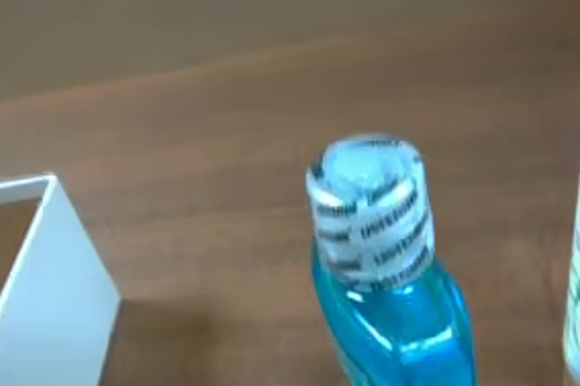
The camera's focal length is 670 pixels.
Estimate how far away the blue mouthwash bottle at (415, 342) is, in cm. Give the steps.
Actual size ≈ 3.9 cm
Endpoints: (339, 363), (468, 328)
Size in pixels = √((468 − 339)² + (363 − 328)²) = 134 px
Depth = focal length × actual size / size in pixels = 670 × 3.9 / 134 = 19.5 cm
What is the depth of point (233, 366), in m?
0.351
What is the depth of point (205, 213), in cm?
45.7
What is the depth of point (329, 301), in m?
0.202
